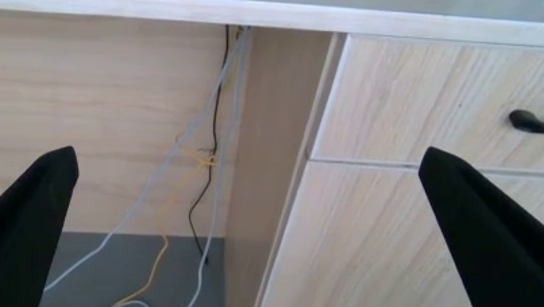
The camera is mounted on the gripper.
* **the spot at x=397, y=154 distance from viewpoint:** 43.6 centimetres
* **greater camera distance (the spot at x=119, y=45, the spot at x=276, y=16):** the spot at x=119, y=45
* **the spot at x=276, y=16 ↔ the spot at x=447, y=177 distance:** 23.1 centimetres
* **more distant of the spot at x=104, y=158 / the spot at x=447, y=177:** the spot at x=104, y=158
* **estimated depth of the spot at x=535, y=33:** 35.8 centimetres
